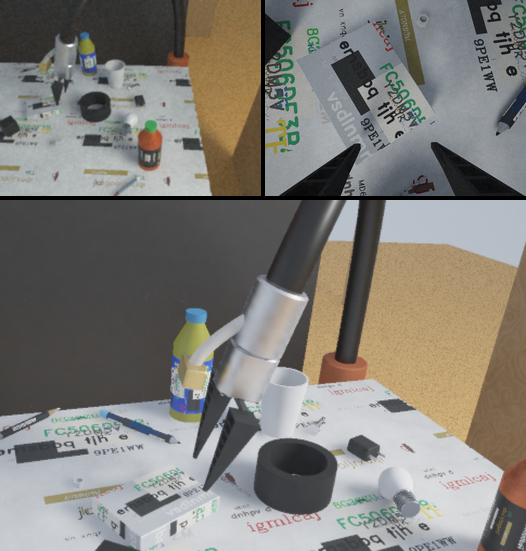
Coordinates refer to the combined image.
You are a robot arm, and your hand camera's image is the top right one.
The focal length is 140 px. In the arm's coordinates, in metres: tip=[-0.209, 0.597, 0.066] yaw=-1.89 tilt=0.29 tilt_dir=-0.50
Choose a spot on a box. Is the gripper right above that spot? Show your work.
Box: pixel (365, 90)
Where the gripper would land: (393, 140)
Gap right in the picture: about -0.028 m
Gap up in the picture: about 0.050 m
Picture right, in the arm's axes = (cos(yaw), sin(yaw)) = (cos(-1.89), sin(-1.89)) = (-0.314, -0.949)
Picture up, in the arm's axes = (-sin(yaw), cos(yaw)) = (0.949, -0.314)
Move = gap right * picture right + gap up * picture up = -0.028 * (-0.314, -0.949) + 0.050 * (0.949, -0.314) = (0.056, 0.011) m
New position = tip + move = (-0.209, 0.597) + (0.056, 0.011) = (-0.153, 0.608) m
Distance to move = sqrt(0.056^2 + 0.011^2) = 0.057 m
Lined up (within 0.02 m)? 0.057 >= 0.02, so no
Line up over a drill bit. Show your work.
Drill bit: pixel (411, 186)
Where the gripper would land: (393, 140)
Gap right in the picture: about 0.016 m
Gap up in the picture: about -0.046 m
Picture right, in the arm's axes = (cos(yaw), sin(yaw)) = (cos(-1.89), sin(-1.89)) = (-0.314, -0.949)
Picture up, in the arm's axes = (-sin(yaw), cos(yaw)) = (0.949, -0.314)
Move = gap right * picture right + gap up * picture up = 0.016 * (-0.314, -0.949) + (-0.046) * (0.949, -0.314) = (-0.049, -0.001) m
New position = tip + move = (-0.209, 0.597) + (-0.049, -0.001) = (-0.258, 0.596) m
Distance to move = sqrt((-0.049)^2 + (-0.001)^2) = 0.049 m
Lined up before the move (within 0.02 m)? 0.049 >= 0.02, so no
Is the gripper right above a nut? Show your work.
Nut: pixel (423, 18)
Where the gripper would land: (393, 140)
Gap right in the picture: about 0.037 m
Gap up in the picture: about 0.143 m
Picture right, in the arm's axes = (cos(yaw), sin(yaw)) = (cos(-1.89), sin(-1.89)) = (-0.314, -0.949)
Picture up, in the arm's axes = (-sin(yaw), cos(yaw)) = (0.949, -0.314)
Move = gap right * picture right + gap up * picture up = 0.037 * (-0.314, -0.949) + 0.143 * (0.949, -0.314) = (0.124, -0.080) m
New position = tip + move = (-0.209, 0.597) + (0.124, -0.080) = (-0.085, 0.517) m
Distance to move = sqrt(0.124^2 + (-0.080)^2) = 0.148 m
Lined up (within 0.02 m)? 0.148 >= 0.02, so no
